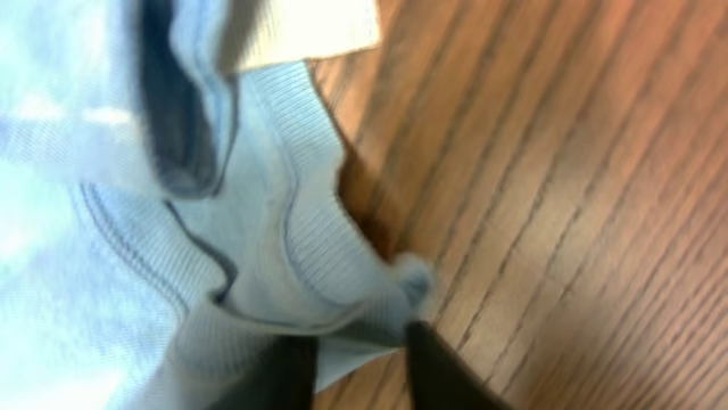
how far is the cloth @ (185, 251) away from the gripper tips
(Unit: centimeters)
Approximately 5.4 cm
